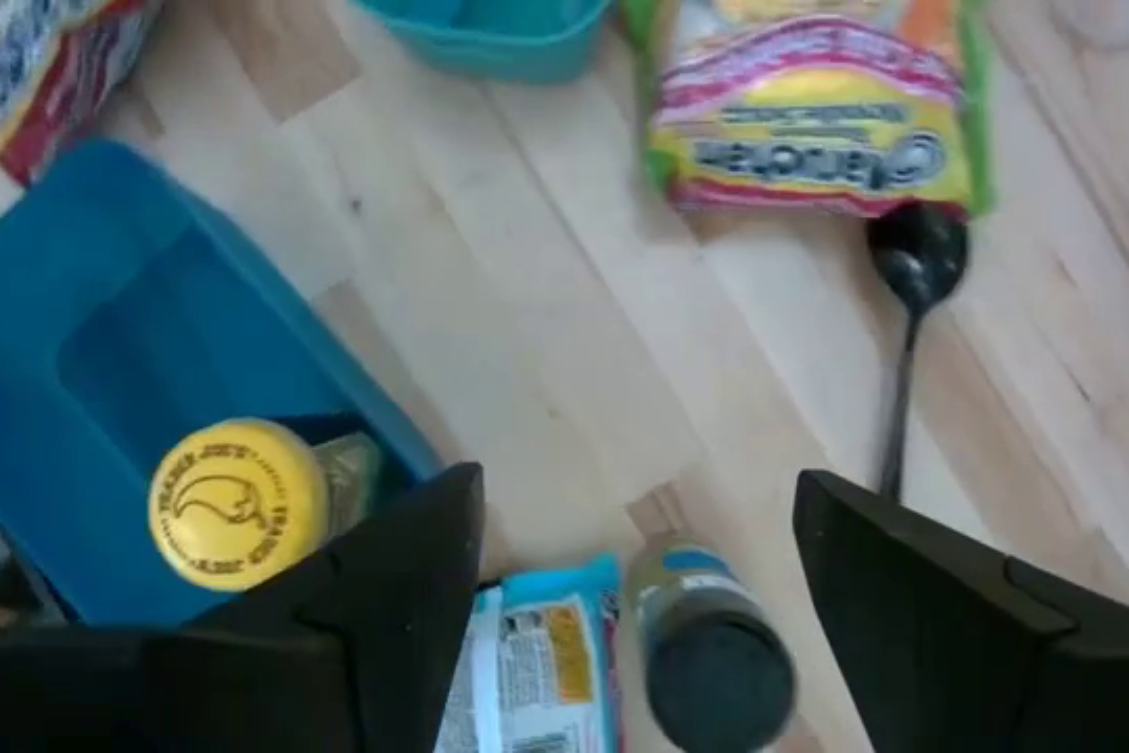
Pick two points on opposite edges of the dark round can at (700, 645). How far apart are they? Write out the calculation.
Real span ≈ 3.8 cm
Edges: (645, 658), (772, 630)
Apparent span = √((772 - 645)² + (658 - 630)²) = 130 px
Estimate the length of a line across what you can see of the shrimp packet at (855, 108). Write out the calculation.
Real span ≈ 12.6 cm
Edges: (647, 108), (981, 108)
Apparent span = 981 - 647 = 334 px
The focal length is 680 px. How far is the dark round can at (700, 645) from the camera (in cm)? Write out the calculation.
Depth = focal length × real span / apparent span = 680 × 3.8 / 130 = 19.9 cm
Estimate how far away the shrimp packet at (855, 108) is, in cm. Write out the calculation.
Depth = focal length × real span / apparent span = 680 × 12.6 / 334 = 25.7 cm
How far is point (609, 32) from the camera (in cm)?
29.9
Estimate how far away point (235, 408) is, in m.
0.306
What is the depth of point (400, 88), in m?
0.303
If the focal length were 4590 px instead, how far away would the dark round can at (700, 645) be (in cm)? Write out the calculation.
Depth = focal length × real span / apparent span = 4590 × 3.8 / 130 = 134.2 cm
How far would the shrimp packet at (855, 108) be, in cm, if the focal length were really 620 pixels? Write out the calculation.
Depth = focal length × real span / apparent span = 620 × 12.6 / 334 = 23.4 cm
